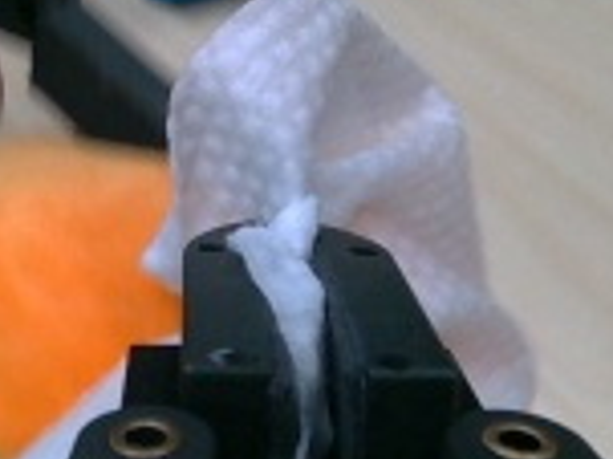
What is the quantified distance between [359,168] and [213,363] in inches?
2.40

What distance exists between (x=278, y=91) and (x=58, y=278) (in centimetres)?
3.9

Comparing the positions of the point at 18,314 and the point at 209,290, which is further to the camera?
the point at 18,314

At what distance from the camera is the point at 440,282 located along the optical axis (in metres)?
0.142

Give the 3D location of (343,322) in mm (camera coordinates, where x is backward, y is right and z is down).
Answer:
(-86, 3, 9)

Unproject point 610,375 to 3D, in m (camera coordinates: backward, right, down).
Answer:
(-0.249, 0.080, 0.039)

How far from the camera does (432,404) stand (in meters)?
0.076

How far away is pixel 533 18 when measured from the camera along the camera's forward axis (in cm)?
37.1

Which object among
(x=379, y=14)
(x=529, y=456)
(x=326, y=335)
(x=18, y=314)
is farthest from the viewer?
(x=379, y=14)

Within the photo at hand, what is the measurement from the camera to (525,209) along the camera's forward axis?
29.3 cm

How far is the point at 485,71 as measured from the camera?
0.344 metres

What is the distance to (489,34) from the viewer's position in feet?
1.185

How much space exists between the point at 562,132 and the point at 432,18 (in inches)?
3.15

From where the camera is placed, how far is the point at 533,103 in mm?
331

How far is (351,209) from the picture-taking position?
13.4 centimetres

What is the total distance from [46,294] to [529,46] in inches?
11.00

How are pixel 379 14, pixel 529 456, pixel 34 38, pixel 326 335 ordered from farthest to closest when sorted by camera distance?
pixel 379 14, pixel 34 38, pixel 326 335, pixel 529 456

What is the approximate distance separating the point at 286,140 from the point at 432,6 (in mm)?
276

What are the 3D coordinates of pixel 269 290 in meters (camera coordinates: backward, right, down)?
(-0.095, -0.004, 0.007)

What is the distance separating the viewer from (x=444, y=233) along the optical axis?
0.472 ft

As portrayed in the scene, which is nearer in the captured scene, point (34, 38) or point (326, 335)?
point (326, 335)
